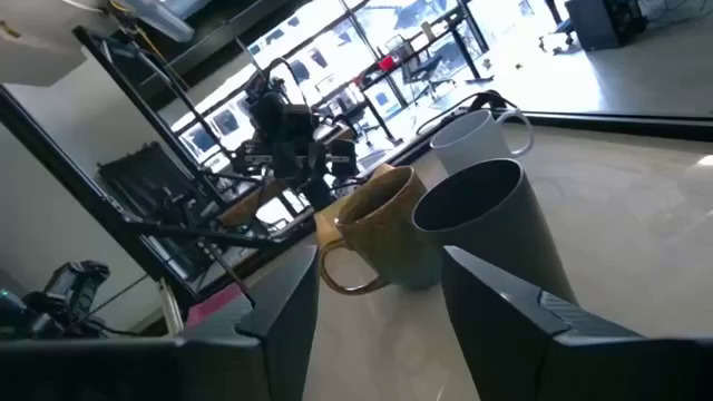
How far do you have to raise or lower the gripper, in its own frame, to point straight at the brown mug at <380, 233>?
0.098 metres down

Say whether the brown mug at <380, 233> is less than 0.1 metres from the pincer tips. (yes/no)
no

